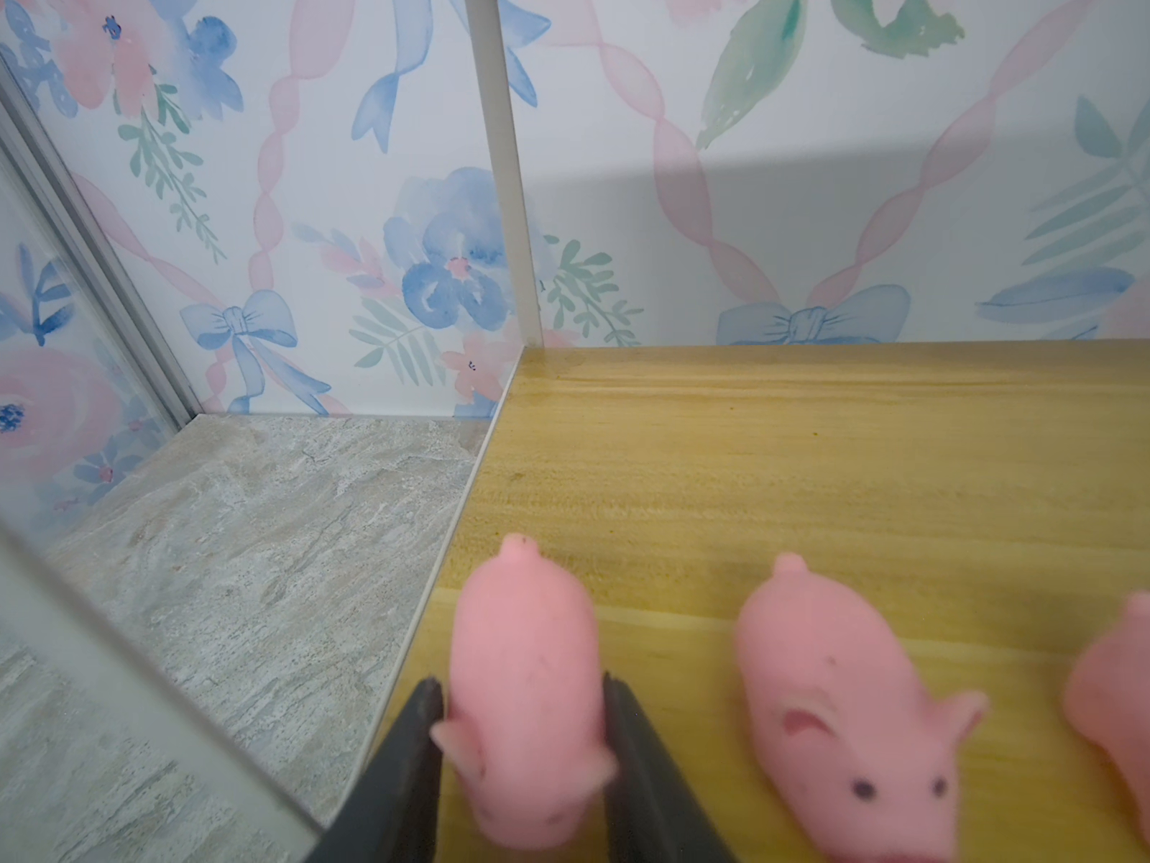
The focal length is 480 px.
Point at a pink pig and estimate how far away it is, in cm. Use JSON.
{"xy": [853, 735], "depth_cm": 7.9}
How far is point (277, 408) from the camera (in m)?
0.593
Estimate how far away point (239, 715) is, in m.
0.292
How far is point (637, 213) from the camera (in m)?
0.392
